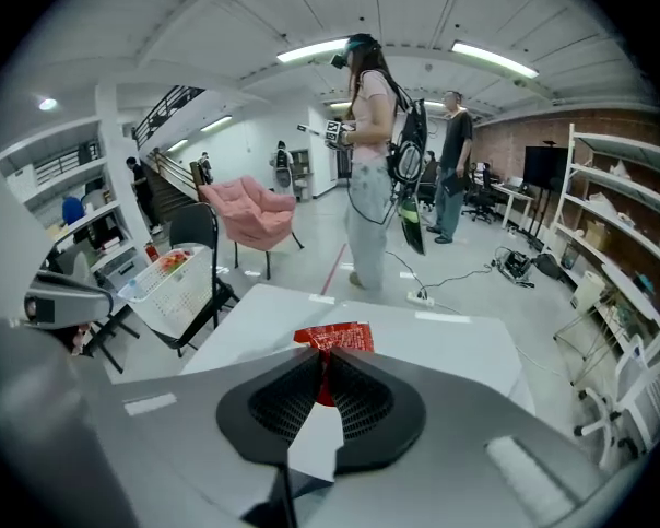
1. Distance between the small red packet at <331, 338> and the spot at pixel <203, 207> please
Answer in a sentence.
It comes to 80.4 centimetres.
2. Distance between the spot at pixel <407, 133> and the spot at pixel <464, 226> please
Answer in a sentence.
It comes to 257.7 centimetres.
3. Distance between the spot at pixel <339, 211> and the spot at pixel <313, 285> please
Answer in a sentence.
It comes to 208.9 centimetres.
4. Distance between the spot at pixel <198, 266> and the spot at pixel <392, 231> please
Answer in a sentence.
It comes to 219.6 centimetres.
